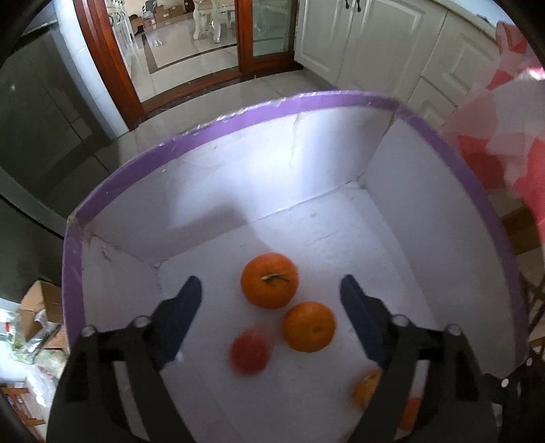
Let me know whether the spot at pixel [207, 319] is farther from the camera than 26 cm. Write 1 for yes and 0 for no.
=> 0
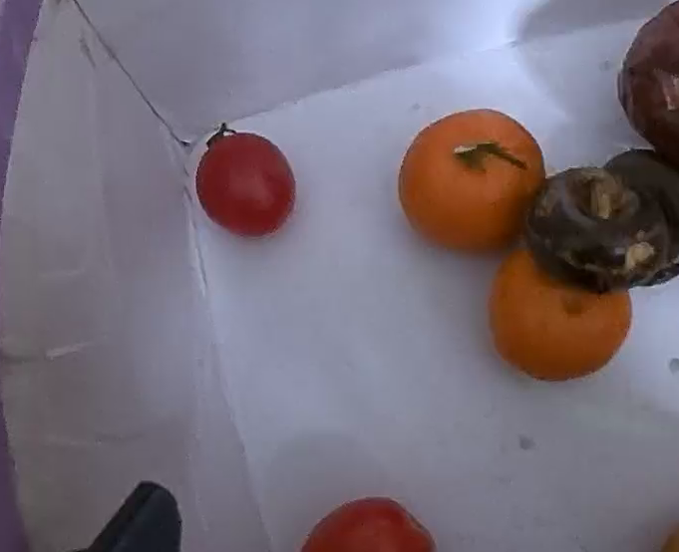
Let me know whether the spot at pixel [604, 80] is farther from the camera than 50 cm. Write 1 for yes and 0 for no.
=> 0
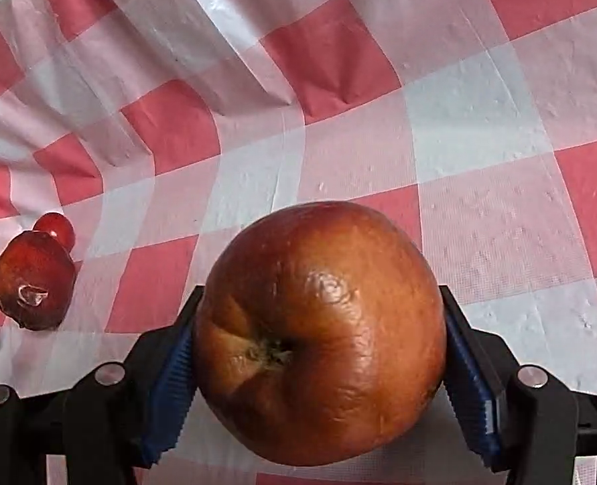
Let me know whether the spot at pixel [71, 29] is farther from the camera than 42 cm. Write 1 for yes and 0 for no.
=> 0
